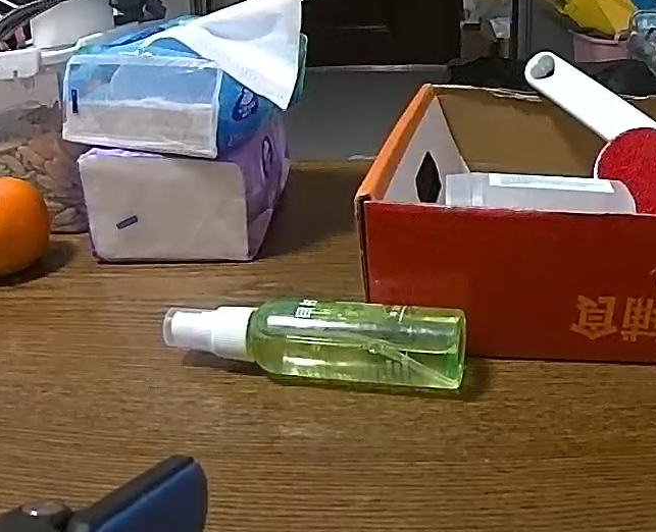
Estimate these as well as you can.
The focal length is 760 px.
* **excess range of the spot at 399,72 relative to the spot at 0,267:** 3992 mm
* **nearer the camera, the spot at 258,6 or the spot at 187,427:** the spot at 187,427
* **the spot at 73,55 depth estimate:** 402 mm
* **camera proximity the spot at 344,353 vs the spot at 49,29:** the spot at 344,353
